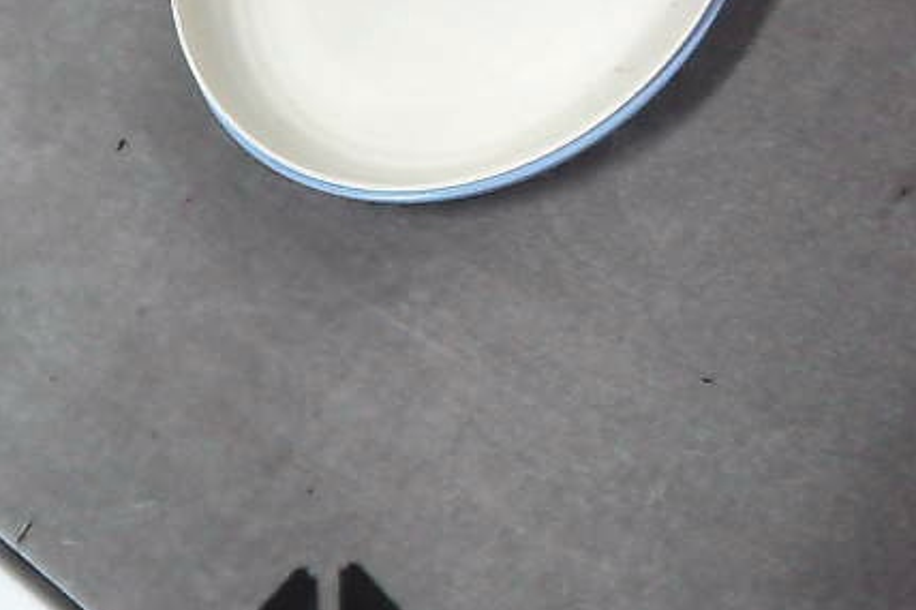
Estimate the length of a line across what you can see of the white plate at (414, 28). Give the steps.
Actual span ~ 18.9 cm
Edges: (178, 28), (705, 28)
Span in the image = 705 - 178 = 527 px
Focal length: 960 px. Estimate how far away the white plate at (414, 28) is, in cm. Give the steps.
Distance = focal length * actual span / span in the image = 960 * 18.9 / 527 = 34.4 cm
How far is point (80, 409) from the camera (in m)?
0.37
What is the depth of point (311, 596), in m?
0.12
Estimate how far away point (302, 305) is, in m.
0.35
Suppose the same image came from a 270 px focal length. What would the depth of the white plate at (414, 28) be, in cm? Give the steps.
Distance = focal length * actual span / span in the image = 270 * 18.9 / 527 = 9.7 cm
